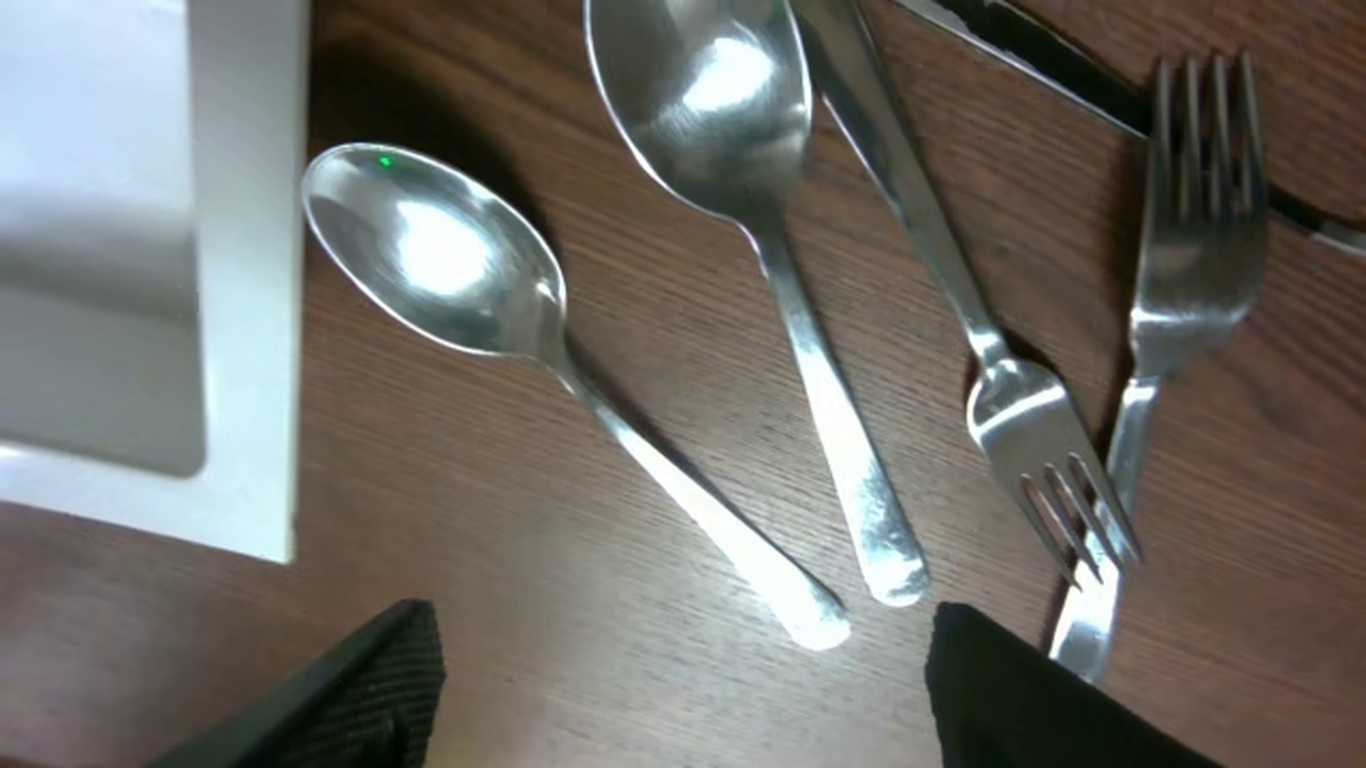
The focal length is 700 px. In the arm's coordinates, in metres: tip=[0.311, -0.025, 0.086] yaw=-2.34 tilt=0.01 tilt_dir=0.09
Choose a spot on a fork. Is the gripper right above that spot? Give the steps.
Fork: pixel (1202, 259)
Going straight down, the gripper lands at: (681, 363)
Gap right in the picture ~ 0.115 m
Gap up in the picture ~ 0.035 m
Picture right, in the arm's axes = (cos(yaw), sin(yaw)) = (cos(-2.34), sin(-2.34)) = (-0.696, -0.718)
Picture up, in the arm's axes = (-sin(yaw), cos(yaw)) = (0.718, -0.696)
Move = gap right * picture right + gap up * picture up = 0.115 * (-0.696, -0.718) + 0.035 * (0.718, -0.696) = (-0.055, -0.107) m
New position = tip + move = (0.311, -0.025) + (-0.055, -0.107) = (0.256, -0.132) m
Length of the move = sqrt((-0.055)**2 + (-0.107)**2) = 0.120 m
Lined up (within 0.02 m)? 0.120 >= 0.02, so no
